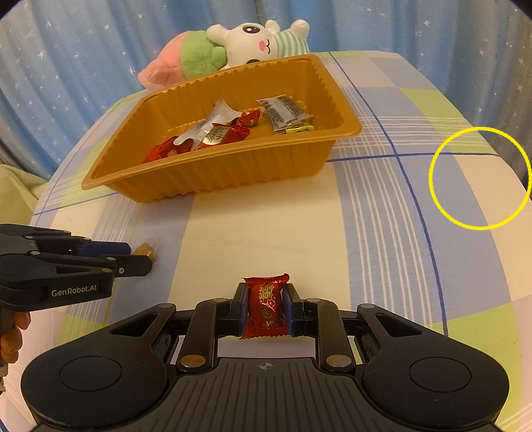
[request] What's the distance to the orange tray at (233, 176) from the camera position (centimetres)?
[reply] 22.8 centimeters
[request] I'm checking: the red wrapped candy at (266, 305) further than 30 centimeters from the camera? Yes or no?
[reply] no
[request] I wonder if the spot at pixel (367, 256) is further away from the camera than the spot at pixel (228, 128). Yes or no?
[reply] no
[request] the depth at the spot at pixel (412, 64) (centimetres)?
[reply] 52.5 centimeters
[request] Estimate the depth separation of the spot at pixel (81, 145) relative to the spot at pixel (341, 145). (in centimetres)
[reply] 19.8 centimeters
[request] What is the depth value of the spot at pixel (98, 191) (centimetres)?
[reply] 31.8 centimeters
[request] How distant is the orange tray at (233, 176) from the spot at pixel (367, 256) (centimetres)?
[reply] 13.8 centimeters
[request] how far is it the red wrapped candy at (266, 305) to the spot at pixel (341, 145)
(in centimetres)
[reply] 20.2 centimeters
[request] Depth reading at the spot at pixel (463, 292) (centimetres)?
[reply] 14.4 centimeters
